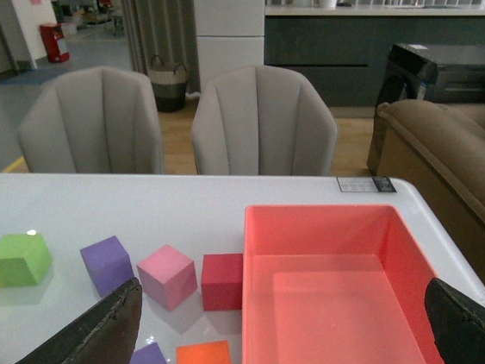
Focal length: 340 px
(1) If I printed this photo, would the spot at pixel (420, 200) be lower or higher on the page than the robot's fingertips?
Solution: higher
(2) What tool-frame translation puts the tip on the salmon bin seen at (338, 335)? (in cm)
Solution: 11.0 cm right, 33.0 cm down, 25.9 cm forward
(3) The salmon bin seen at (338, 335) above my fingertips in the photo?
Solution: no
